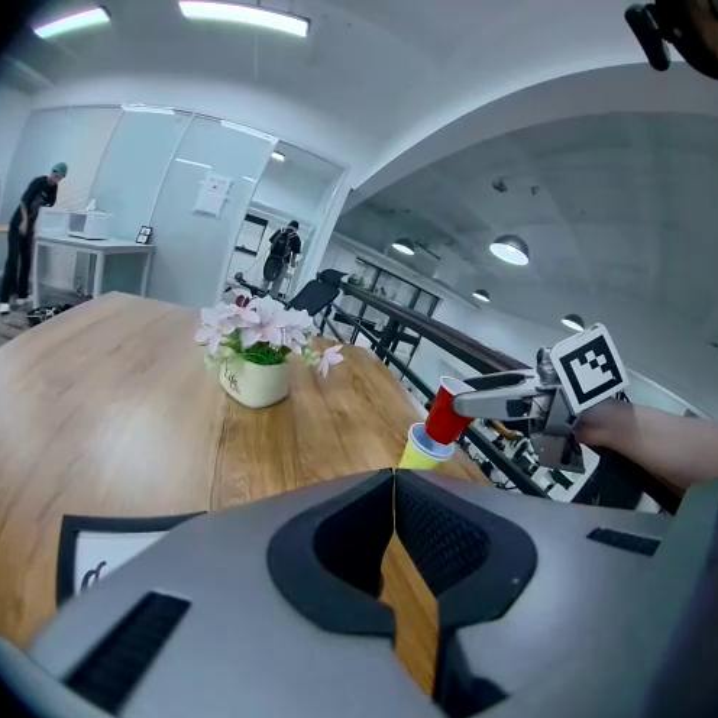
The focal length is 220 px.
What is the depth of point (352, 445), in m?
0.361
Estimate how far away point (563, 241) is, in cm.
279.4
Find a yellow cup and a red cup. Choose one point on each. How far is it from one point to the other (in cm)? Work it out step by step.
Yellow cup: pixel (423, 453), depth ~ 29.7 cm
Red cup: pixel (445, 426), depth ~ 27.3 cm
Offset in the image plane ~ 5.3 cm
Depth offset = 29.7 - 27.3 = 2.4 cm
Total distance = sqrt(offset in the image plane**2 + depth offset**2) = sqrt(5.3**2 + 2.4**2) = 5.8 cm
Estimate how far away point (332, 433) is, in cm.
36.6
